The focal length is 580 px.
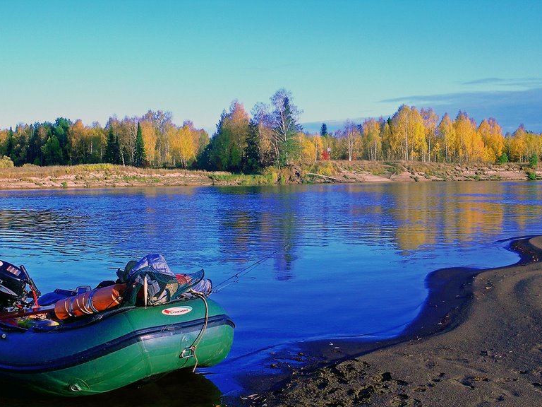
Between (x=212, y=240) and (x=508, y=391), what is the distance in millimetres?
15770

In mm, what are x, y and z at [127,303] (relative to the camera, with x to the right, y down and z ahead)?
(-1753, 1219, 7147)

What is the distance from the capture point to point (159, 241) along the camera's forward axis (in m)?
21.2

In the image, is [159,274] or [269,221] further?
[269,221]

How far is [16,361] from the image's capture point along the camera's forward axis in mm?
7159

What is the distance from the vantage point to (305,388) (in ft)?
22.3

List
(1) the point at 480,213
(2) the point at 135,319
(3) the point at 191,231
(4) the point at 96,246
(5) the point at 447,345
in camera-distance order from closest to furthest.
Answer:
1. (2) the point at 135,319
2. (5) the point at 447,345
3. (4) the point at 96,246
4. (3) the point at 191,231
5. (1) the point at 480,213

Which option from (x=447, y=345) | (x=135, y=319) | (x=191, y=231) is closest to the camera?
(x=135, y=319)

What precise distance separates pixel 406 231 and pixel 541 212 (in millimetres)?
11253

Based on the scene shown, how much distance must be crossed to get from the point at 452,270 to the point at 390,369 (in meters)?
7.80

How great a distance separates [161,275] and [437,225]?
19862 millimetres

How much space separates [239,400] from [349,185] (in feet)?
225

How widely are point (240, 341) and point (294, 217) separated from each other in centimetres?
2063

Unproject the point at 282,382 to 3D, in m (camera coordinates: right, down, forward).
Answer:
(0.14, 2.21, 7.21)

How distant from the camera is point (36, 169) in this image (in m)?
77.4

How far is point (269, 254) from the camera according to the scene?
706 inches

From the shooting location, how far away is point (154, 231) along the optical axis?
2445 centimetres

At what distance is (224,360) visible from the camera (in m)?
8.32

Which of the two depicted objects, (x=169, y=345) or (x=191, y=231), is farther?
(x=191, y=231)

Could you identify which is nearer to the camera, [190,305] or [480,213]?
[190,305]

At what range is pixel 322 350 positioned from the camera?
846cm

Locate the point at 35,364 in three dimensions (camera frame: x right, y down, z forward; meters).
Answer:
(-2.81, 1.92, 7.00)

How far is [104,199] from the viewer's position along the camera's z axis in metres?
48.4
